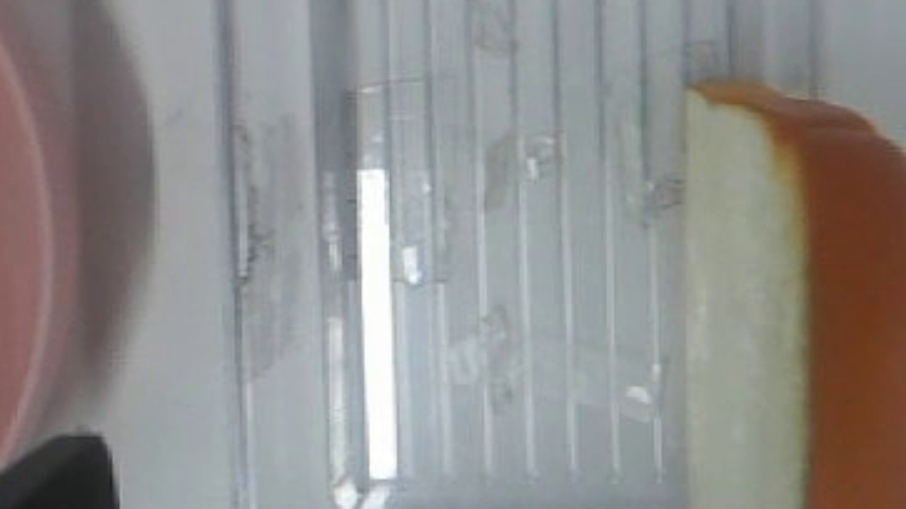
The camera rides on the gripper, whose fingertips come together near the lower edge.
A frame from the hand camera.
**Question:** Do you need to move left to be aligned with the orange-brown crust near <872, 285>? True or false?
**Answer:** false

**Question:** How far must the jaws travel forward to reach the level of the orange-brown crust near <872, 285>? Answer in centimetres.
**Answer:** approx. 6.6 centimetres

